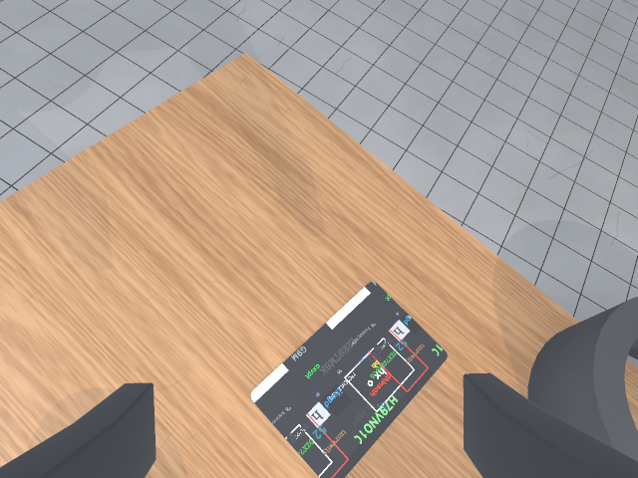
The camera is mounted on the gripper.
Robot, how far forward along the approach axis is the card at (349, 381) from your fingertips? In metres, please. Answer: around 0.087 m
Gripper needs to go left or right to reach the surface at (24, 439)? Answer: left
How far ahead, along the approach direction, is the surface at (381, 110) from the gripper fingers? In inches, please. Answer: around 7.0 in
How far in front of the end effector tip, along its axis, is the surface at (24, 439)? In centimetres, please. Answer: around 5.7 cm
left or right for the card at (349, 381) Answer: right
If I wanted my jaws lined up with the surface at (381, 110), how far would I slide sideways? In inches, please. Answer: 1.9 in to the right
